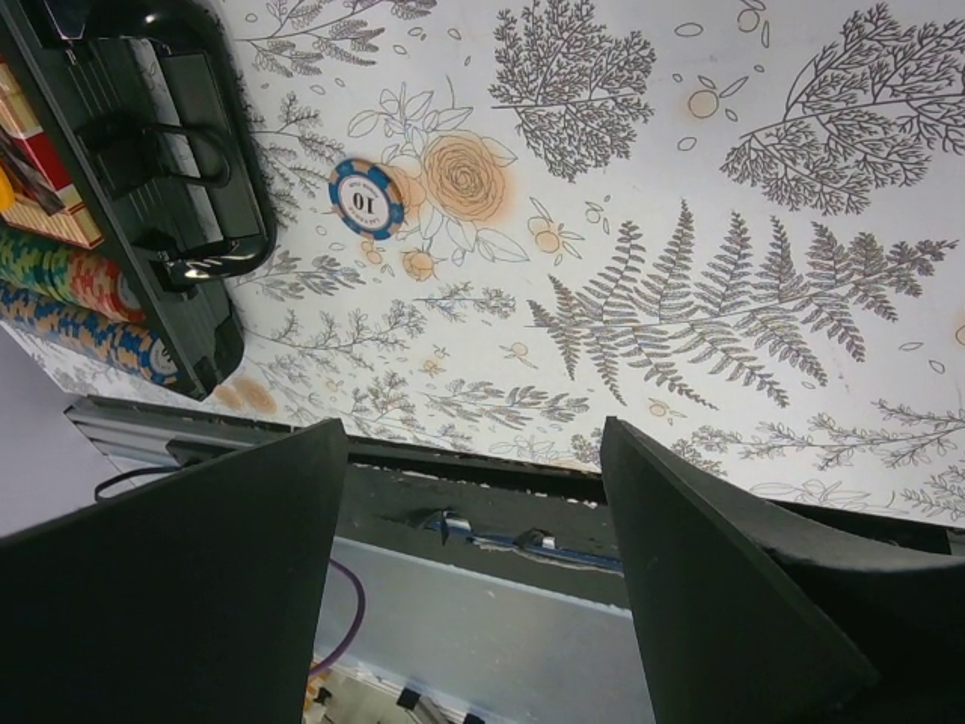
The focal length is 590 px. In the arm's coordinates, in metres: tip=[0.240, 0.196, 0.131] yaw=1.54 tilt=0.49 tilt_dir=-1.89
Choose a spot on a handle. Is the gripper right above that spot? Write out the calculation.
Handle: pixel (183, 30)
Spot straight below the gripper: (614, 217)
Gap right in the picture ≈ -0.182 m
Gap up in the picture ≈ 0.051 m
Picture right, in the arm's axes = (cos(yaw), sin(yaw)) = (cos(1.54), sin(1.54)) = (0.031, 1.000)
Picture up, in the arm's axes = (-sin(yaw), cos(yaw)) = (-1.000, 0.031)
Move = gap right × picture right + gap up × picture up = -0.182 × (0.031, 1.000) + 0.051 × (-1.000, 0.031) = (-0.057, -0.180) m
Goal = tip + move = (0.240, 0.196) + (-0.057, -0.180) = (0.183, 0.016) m
Distance to move = √((-0.057)² + (-0.180)²) = 0.189 m
Lined up (within 0.02 m)? 0.189 ≥ 0.02, so no
